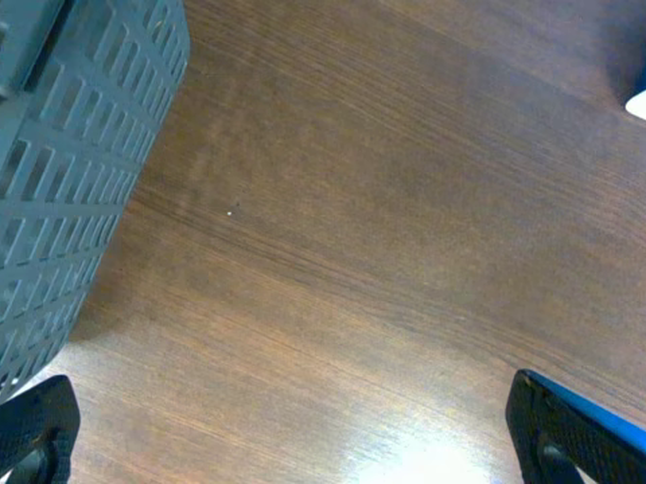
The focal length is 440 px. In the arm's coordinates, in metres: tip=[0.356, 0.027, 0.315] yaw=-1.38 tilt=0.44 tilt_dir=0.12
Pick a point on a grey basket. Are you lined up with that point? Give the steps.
Grey basket: pixel (6, 248)
Going straight down, the gripper lands at: (284, 273)
Gap right in the image: about -0.137 m
Gap up in the image: about 0.029 m
Image right, in the arm's axes = (cos(yaw), sin(yaw)) = (cos(-1.38), sin(-1.38)) = (0.190, -0.982)
Image up, in the arm's axes = (-sin(yaw), cos(yaw)) = (0.982, 0.190)
Move = gap right * image right + gap up * image up = -0.137 * (0.190, -0.982) + 0.029 * (0.982, 0.190) = (0.002, 0.140) m
New position = tip + move = (0.356, 0.027) + (0.002, 0.140) = (0.358, 0.167) m
Length of the move = sqrt(0.002^2 + 0.140^2) = 0.140 m
Lined up (within 0.02 m)? 0.140 >= 0.02, so no
